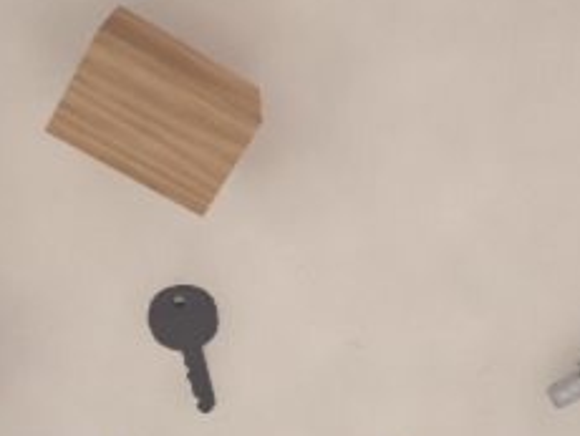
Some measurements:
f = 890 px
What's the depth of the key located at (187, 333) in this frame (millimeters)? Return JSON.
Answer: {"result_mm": 300}
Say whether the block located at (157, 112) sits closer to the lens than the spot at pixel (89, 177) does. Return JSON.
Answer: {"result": true}
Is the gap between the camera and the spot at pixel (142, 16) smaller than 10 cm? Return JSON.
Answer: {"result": false}
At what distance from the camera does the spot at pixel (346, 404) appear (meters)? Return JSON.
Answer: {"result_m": 0.317}
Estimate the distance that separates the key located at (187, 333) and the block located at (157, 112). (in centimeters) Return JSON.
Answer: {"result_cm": 9.4}
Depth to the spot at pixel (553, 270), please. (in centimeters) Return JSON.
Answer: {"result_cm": 30.1}
